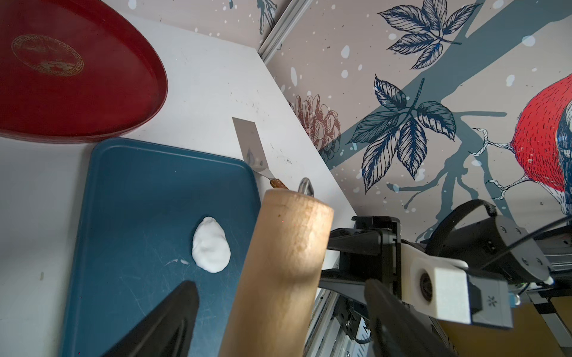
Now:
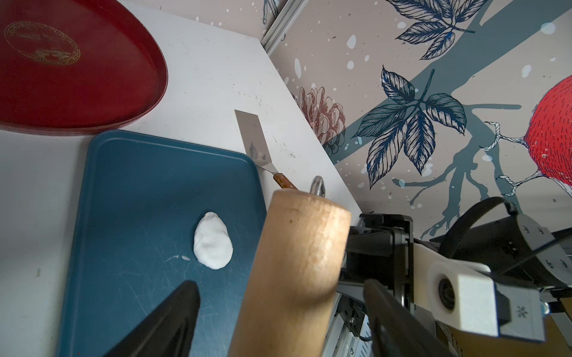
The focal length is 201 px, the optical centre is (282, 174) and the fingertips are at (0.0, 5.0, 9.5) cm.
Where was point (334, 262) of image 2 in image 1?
[317, 251]
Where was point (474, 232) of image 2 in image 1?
[458, 233]
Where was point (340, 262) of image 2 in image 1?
[323, 252]
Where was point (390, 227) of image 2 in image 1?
[379, 228]
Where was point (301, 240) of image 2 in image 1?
[288, 231]
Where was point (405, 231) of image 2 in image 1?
[393, 232]
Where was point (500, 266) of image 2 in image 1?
[478, 263]
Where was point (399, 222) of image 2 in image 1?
[387, 224]
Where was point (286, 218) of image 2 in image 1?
[275, 213]
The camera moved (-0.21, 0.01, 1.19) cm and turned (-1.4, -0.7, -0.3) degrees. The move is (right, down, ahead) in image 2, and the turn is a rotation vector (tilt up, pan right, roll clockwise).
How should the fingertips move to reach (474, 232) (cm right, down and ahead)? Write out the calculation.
Match in image 1: (458, 233)
Lens distortion: small
Corrected for the turn = (458, 233) rotated by (1.4, 0.7, 0.3) degrees = (461, 229)
Shift in x = 461 - 474 = -13 px
Pixels from centre = 461 - 282 = 179 px
Depth = (focal length × move right - pixels from centre × move ahead) / shift = (201 × (-0.21) - 179 × 1.19) / (-13) = (-42.21 - 213.01) / (-13) = -255.22 / (-13) = 19.6 cm
Right of the camera ≈ 18.8 cm
Down from the camera ≈ 5.4 cm
Offset = (right, down, depth) - fingertips = (18.8, 5.4, 19.6) - (0.0, 5.0, 9.5) = (18.8, 0.4, 10.1) cm
Between the fingers? no
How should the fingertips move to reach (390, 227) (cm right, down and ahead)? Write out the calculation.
Match in image 1: (379, 228)
Lens distortion: small
Corrected for the turn = (379, 228) rotated by (1.4, 0.7, 0.3) degrees = (381, 224)
Shift in x = 381 - 390 = -9 px, too small to triangulate
Depth ≈ 20.5 cm
Right of the camera ≈ 11.1 cm
Down from the camera ≈ 5.1 cm
Offset = (right, down, depth) - fingertips = (11.1, 5.1, 20.5) - (0.0, 5.0, 9.5) = (11.1, 0.1, 11.0) cm
Between the fingers? no
